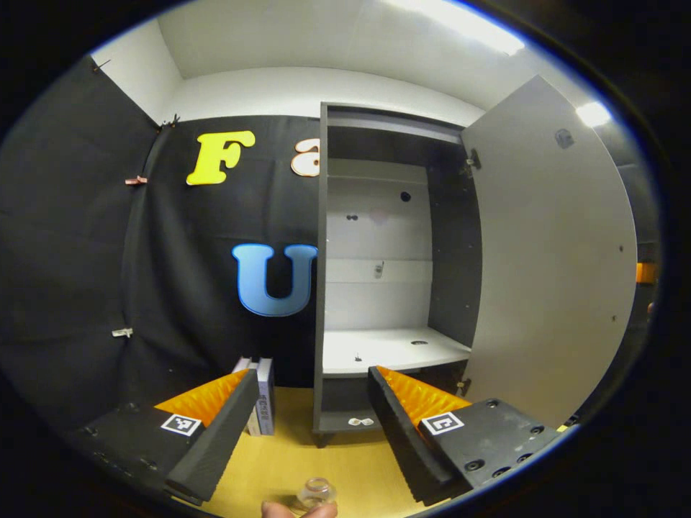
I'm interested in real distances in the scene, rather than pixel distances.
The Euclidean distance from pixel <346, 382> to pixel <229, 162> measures 106.4 centimetres.
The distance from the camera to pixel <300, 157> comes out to 90.8 centimetres.
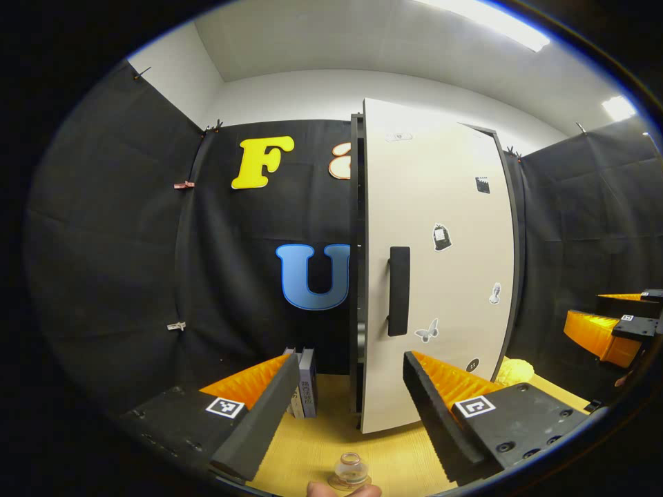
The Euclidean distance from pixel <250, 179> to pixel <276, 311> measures 67.8 centimetres.
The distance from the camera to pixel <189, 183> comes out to 87.4 centimetres.
